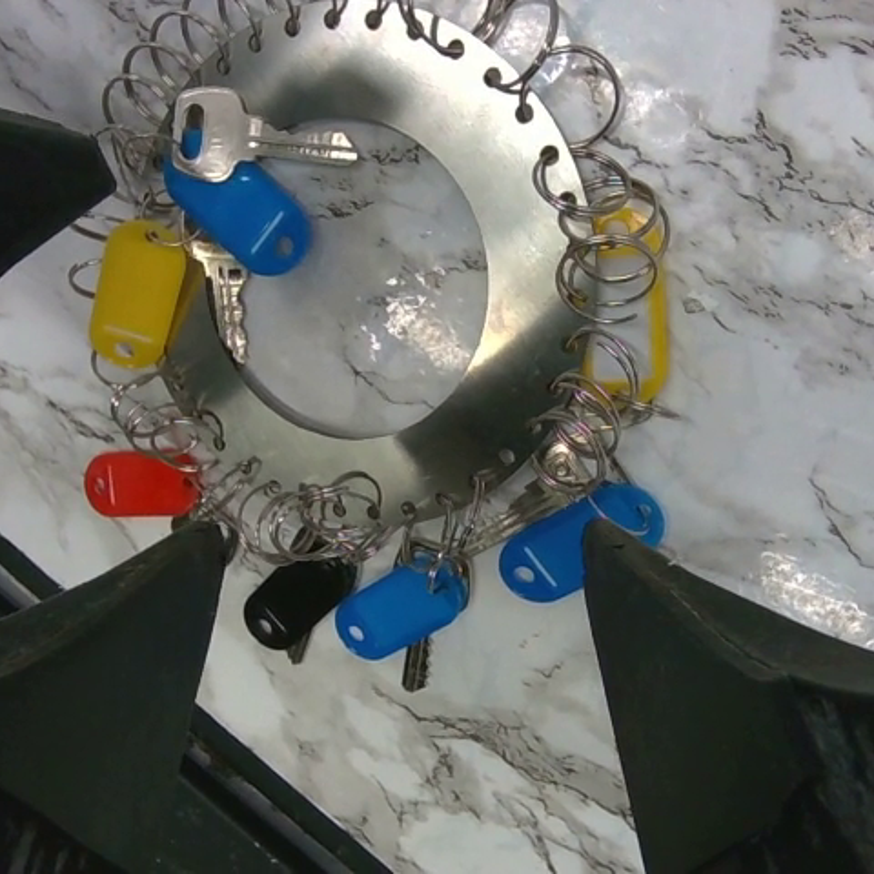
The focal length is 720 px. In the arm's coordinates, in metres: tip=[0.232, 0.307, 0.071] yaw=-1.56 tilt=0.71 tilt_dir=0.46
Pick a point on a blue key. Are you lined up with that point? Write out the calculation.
Blue key: pixel (246, 210)
Spot straight below the gripper: (471, 469)
Gap right in the picture ≈ -0.061 m
Gap up in the picture ≈ 0.070 m
Picture right, in the arm's axes = (cos(yaw), sin(yaw)) = (cos(-1.56), sin(-1.56)) = (0.011, -1.000)
Picture up, in the arm's axes = (-sin(yaw), cos(yaw)) = (1.000, 0.011)
Move = gap right × picture right + gap up × picture up = -0.061 × (0.011, -1.000) + 0.070 × (1.000, 0.011) = (0.069, 0.062) m
Target = tip + move = (0.232, 0.307) + (0.069, 0.062) = (0.301, 0.369) m
Distance to move = √(0.069² + 0.062²) = 0.093 m
Lined up (within 0.02 m)? 0.093 ≥ 0.02, so no
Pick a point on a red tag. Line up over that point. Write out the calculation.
Red tag: pixel (128, 483)
Spot straight below the gripper: (471, 469)
Gap right in the picture ≈ -0.120 m
Gap up in the picture ≈ -0.016 m
Picture right, in the arm's axes = (cos(yaw), sin(yaw)) = (cos(-1.56), sin(-1.56)) = (0.011, -1.000)
Picture up, in the arm's axes = (-sin(yaw), cos(yaw)) = (1.000, 0.011)
Move = gap right × picture right + gap up × picture up = -0.120 × (0.011, -1.000) + (-0.016) × (1.000, 0.011) = (-0.017, 0.120) m
Target = tip + move = (0.232, 0.307) + (-0.017, 0.120) = (0.215, 0.427) m
Distance to move = √((-0.017)² + 0.120²) = 0.121 m
Lined up already (within 0.02 m)? 0.121 ≥ 0.02, so no
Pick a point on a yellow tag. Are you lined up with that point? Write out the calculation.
Yellow tag: pixel (141, 277)
Spot straight below the gripper: (471, 469)
Gap right in the picture ≈ -0.096 m
Gap up in the picture ≈ 0.052 m
Picture right, in the arm's axes = (cos(yaw), sin(yaw)) = (cos(-1.56), sin(-1.56)) = (0.011, -1.000)
Picture up, in the arm's axes = (-sin(yaw), cos(yaw)) = (1.000, 0.011)
Move = gap right × picture right + gap up × picture up = -0.096 × (0.011, -1.000) + 0.052 × (1.000, 0.011) = (0.051, 0.097) m
Target = tip + move = (0.232, 0.307) + (0.051, 0.097) = (0.283, 0.404) m
Distance to move = √(0.051² + 0.097²) = 0.110 m
Lined up (within 0.02 m)? 0.110 ≥ 0.02, so no
